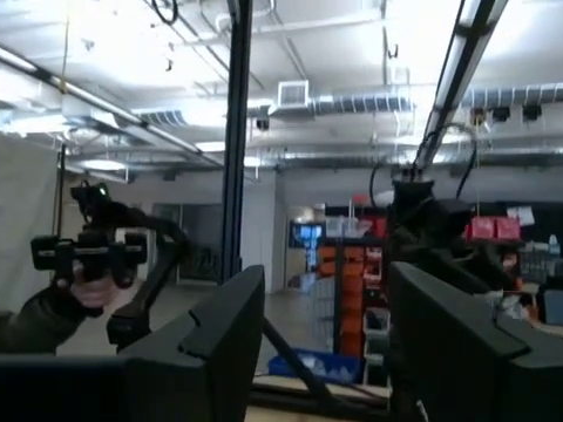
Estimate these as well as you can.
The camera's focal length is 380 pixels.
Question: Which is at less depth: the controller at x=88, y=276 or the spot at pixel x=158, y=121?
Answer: The controller at x=88, y=276 is the nearer one.

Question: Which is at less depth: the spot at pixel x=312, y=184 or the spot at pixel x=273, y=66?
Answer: The spot at pixel x=273, y=66 is the nearer one.

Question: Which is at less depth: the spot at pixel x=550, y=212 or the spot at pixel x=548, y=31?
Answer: The spot at pixel x=548, y=31 is the nearer one.

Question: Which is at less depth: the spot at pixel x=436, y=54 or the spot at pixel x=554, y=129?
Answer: The spot at pixel x=436, y=54 is the nearer one.

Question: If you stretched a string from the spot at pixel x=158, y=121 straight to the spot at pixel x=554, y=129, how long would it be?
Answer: About 4.78 m apart.

